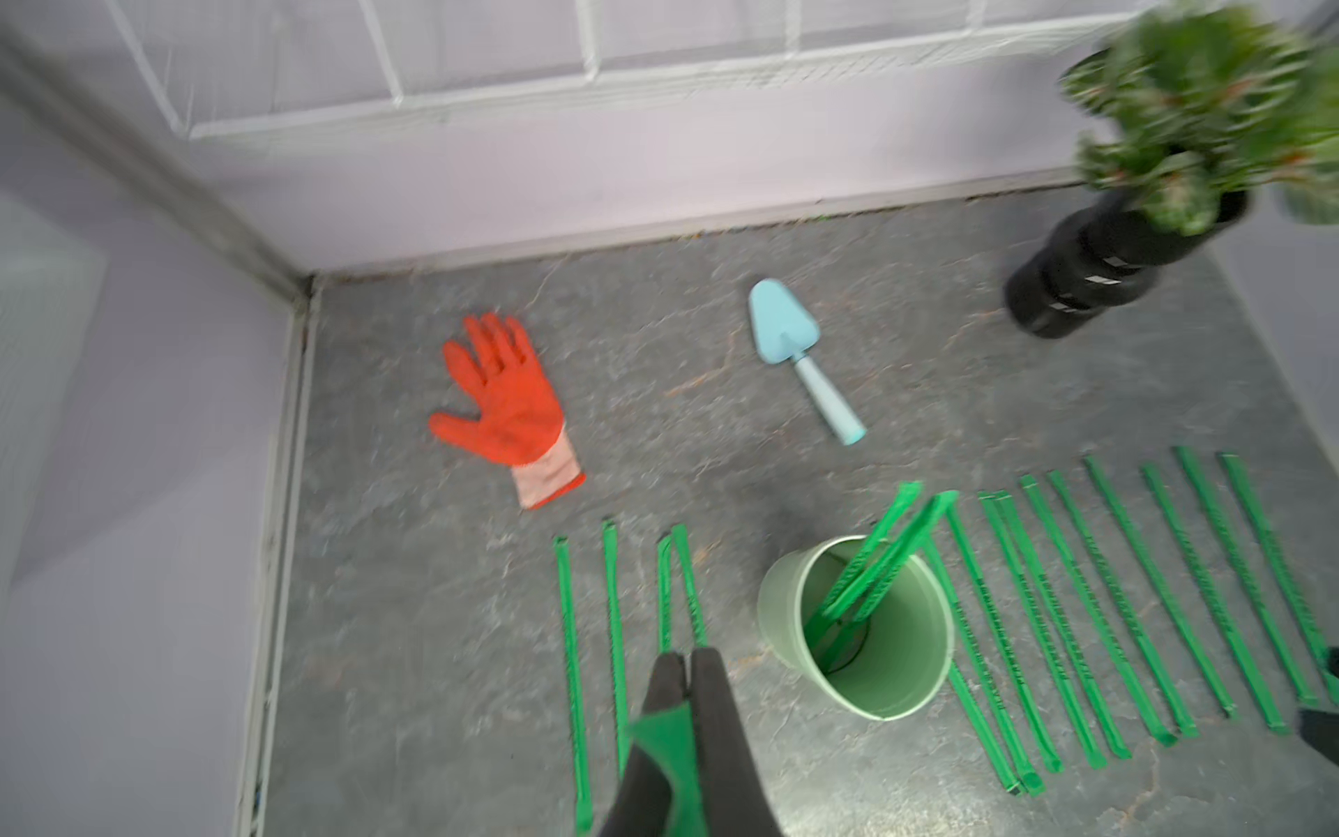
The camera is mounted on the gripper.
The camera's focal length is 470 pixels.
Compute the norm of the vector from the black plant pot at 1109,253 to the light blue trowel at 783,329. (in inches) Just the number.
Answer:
12.1
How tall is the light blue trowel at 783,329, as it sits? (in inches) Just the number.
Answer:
1.3
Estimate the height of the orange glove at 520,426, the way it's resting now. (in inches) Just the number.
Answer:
0.7
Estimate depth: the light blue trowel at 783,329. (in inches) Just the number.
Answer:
21.5
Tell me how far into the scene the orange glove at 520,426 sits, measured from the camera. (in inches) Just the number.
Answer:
20.3
